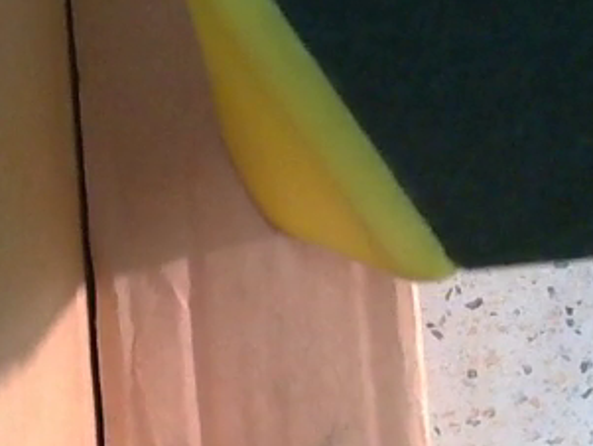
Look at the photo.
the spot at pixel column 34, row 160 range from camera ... 7.4 centimeters
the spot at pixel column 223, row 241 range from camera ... 8.8 centimeters
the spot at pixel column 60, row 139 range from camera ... 8.3 centimeters
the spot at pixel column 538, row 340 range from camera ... 18.8 centimeters
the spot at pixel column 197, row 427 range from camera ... 8.4 centimeters
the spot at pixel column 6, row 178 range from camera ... 6.6 centimeters
